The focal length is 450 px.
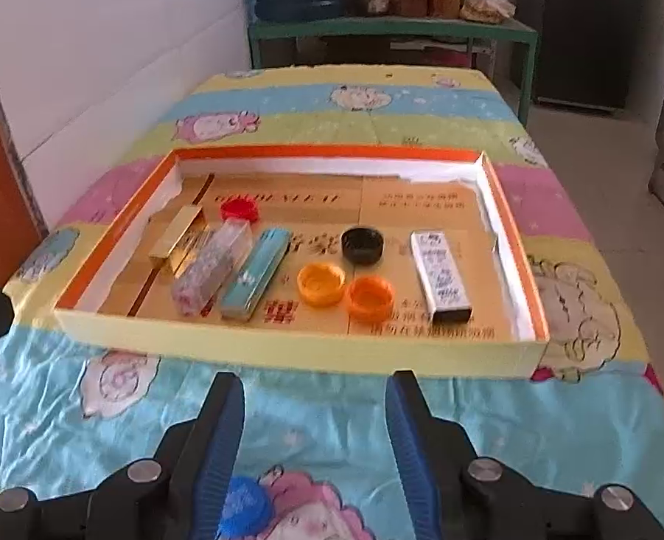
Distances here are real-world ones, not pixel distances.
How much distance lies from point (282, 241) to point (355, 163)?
0.132 metres

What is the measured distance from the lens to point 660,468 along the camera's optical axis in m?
0.186

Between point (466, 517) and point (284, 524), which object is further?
point (284, 524)

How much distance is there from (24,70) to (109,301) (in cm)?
24.7

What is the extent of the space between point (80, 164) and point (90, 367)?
0.939 feet

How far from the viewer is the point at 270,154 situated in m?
0.418

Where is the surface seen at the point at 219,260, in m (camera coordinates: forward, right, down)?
(0.304, -0.077, -0.006)

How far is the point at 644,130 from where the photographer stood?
6.150ft

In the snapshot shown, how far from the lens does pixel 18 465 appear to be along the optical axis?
0.199m

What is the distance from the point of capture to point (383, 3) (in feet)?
3.674

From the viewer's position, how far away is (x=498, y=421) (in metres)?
0.224

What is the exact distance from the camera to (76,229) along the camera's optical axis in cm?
37.7

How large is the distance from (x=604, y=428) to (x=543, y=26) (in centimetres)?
219.8

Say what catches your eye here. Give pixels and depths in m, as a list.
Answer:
- blue cap [246,504]: 0.182 m
- shallow cardboard tray [294,350]: 0.242 m

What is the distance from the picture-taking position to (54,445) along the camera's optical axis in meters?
0.211

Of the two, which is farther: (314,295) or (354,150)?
(354,150)

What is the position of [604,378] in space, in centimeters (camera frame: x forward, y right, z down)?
(23.7, 16.9, 6.7)

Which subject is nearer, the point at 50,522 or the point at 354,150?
the point at 50,522
